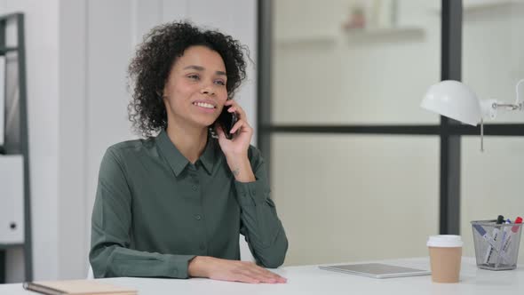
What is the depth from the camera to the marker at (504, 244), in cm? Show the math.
Edge pixels: (501, 215), (498, 267)
Actual size parallel to the image plane ≈ 14.3 cm
Apparent size = √((501 − 498)² + (267 − 215)²) = 52 px
Focal length ≈ 830 px
Depth = focal length × actual size ÷ apparent size = 830 × 14.3 ÷ 52 = 228.2 cm
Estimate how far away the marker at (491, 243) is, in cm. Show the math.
Edge pixels: (474, 223), (487, 263)
Actual size parallel to the image plane ≈ 11.5 cm
Apparent size = √((487 − 474)² + (263 − 223)²) = 42 px
Depth = focal length × actual size ÷ apparent size = 830 × 11.5 ÷ 42 = 227.3 cm
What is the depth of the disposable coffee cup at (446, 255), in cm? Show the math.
Edge pixels: (444, 234), (444, 283)
Actual size parallel to the image plane ≈ 11.7 cm
Apparent size = 283 − 234 = 49 px
Depth = focal length × actual size ÷ apparent size = 830 × 11.7 ÷ 49 = 198.2 cm
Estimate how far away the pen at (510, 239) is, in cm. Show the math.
Edge pixels: (521, 218), (515, 262)
Actual size parallel to the image plane ≈ 12.6 cm
Apparent size = √((521 − 515)² + (262 − 218)²) = 44 px
Depth = focal length × actual size ÷ apparent size = 830 × 12.6 ÷ 44 = 237.7 cm
